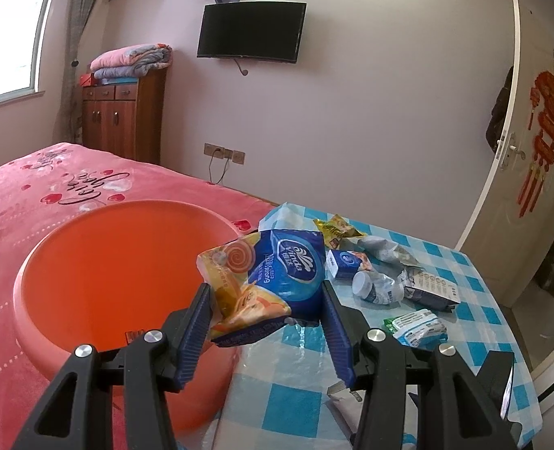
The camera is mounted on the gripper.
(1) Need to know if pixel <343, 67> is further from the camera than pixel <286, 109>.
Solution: no
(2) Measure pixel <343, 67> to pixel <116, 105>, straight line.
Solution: 1.73 m
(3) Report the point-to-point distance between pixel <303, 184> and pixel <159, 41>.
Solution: 1.71 m
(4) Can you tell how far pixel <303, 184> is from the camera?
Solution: 1.70 m
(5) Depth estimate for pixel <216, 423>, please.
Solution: 0.18 m
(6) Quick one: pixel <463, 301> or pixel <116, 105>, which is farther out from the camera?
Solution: pixel <116, 105>
